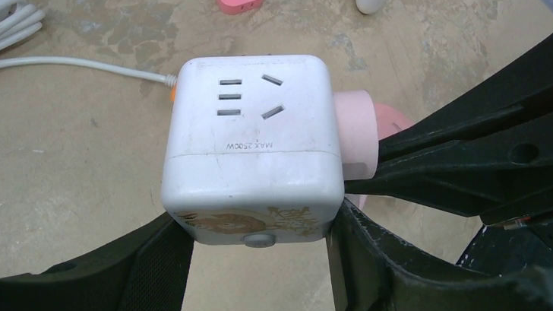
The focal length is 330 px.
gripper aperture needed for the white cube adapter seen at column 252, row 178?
5.4 cm
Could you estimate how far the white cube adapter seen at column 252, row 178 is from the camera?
9.5 cm
